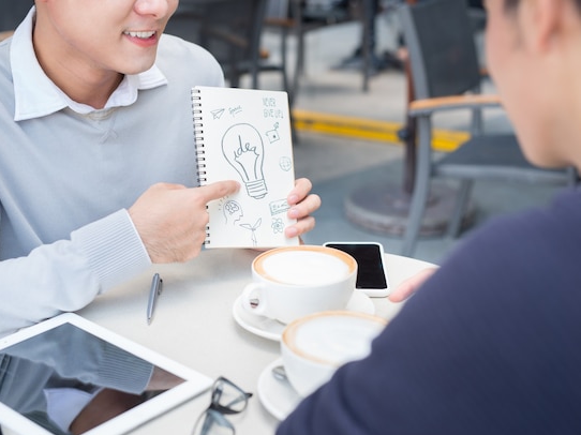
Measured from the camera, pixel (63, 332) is 1.33 m away.
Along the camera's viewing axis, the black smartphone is 1.48 m out.
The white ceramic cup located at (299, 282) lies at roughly 1.31 m from the camera.
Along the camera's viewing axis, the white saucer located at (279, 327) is 1.31 m out.
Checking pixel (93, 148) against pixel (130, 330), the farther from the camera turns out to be pixel (93, 148).
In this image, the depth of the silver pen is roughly 1.41 m.
